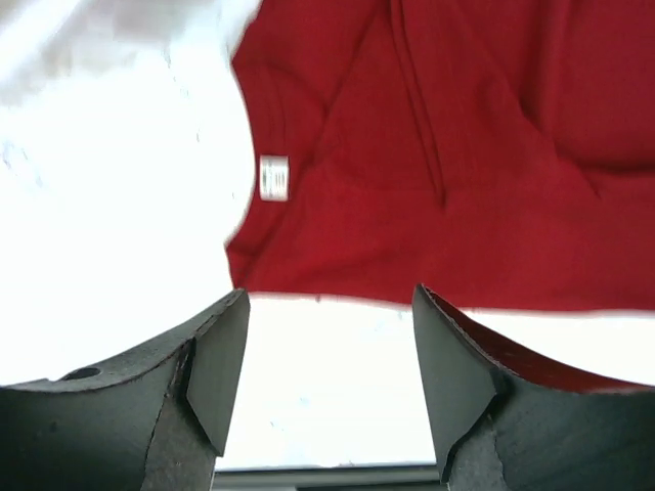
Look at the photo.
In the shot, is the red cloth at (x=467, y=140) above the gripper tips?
yes
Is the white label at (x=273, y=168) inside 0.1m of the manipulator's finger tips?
no
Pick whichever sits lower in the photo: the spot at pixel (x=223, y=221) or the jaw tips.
the jaw tips
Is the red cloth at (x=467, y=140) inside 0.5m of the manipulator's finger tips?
yes
